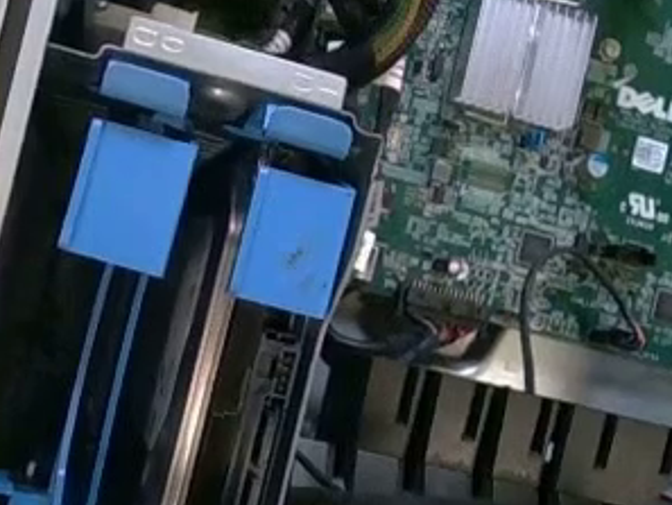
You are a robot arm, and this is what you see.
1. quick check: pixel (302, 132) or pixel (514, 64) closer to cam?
pixel (302, 132)
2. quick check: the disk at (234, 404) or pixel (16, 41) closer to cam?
pixel (16, 41)
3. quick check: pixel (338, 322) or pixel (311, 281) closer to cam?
pixel (311, 281)
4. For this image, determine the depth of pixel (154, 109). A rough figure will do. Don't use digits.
seventeen centimetres
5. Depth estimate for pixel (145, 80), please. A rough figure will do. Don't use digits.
seventeen centimetres
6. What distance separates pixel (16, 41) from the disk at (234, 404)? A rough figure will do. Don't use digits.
eight centimetres
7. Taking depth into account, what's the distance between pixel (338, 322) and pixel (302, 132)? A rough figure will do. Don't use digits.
seventeen centimetres
